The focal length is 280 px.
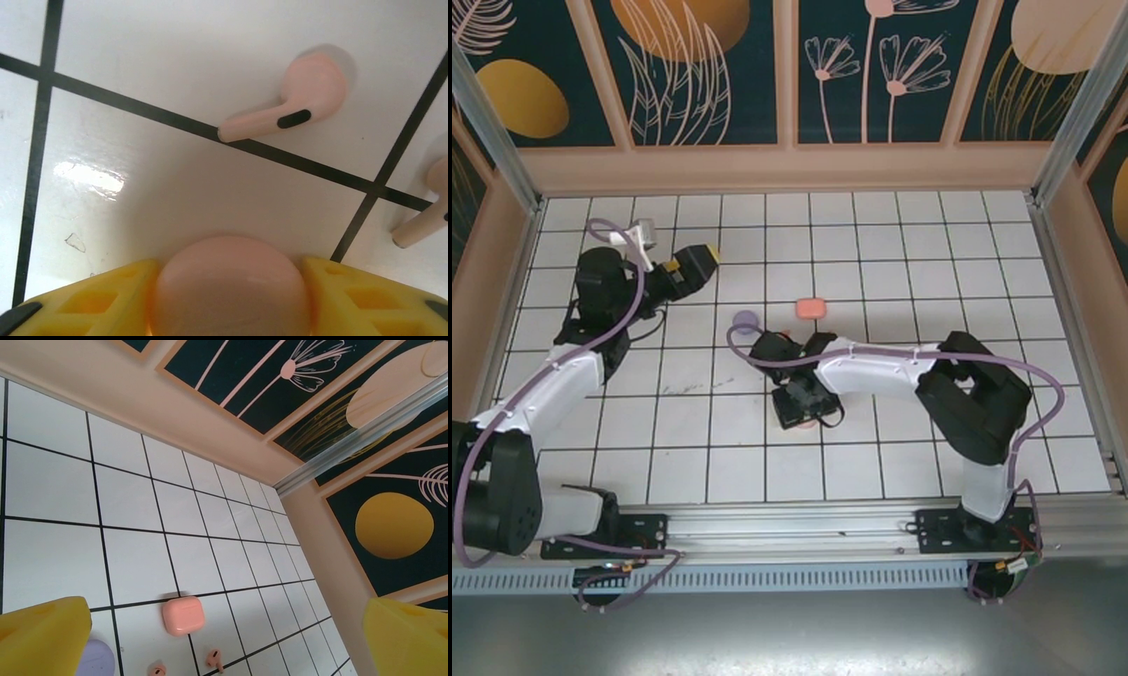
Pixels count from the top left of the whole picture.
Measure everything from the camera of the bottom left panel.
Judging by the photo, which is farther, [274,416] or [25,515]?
[274,416]

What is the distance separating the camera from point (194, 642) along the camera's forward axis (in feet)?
1.179

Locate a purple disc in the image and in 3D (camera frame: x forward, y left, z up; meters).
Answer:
(99, 658), at (0.250, 0.112, -0.136)

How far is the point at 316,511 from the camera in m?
0.858

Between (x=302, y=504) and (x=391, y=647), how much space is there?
83.8 cm

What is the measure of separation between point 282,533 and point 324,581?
20.8 cm

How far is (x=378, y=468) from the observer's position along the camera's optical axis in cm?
76.5

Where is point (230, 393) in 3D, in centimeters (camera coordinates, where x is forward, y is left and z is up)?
(52.6, -1.7, 22.1)

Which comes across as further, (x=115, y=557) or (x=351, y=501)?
(x=351, y=501)

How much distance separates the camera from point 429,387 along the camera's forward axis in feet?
2.268

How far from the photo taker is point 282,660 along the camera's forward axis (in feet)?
1.561

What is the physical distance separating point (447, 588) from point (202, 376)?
71.3 cm

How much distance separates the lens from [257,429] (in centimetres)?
64.6

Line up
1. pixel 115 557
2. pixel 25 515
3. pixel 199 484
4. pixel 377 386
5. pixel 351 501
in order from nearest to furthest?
1. pixel 25 515
2. pixel 115 557
3. pixel 199 484
4. pixel 377 386
5. pixel 351 501

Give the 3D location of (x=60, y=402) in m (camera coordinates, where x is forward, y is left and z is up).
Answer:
(0.394, 0.233, 0.154)

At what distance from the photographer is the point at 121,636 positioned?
11.58 inches

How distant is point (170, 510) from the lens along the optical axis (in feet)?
1.489

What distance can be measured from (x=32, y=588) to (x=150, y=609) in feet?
0.430
